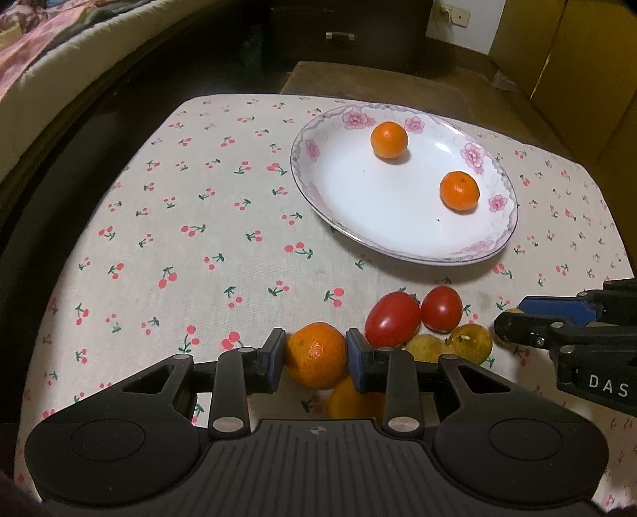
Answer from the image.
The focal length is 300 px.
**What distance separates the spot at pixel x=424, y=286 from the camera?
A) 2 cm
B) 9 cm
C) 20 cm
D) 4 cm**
C)

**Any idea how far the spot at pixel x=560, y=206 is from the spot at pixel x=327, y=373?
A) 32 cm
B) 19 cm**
A)

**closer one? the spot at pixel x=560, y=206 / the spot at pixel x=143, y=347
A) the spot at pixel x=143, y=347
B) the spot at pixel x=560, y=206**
A)

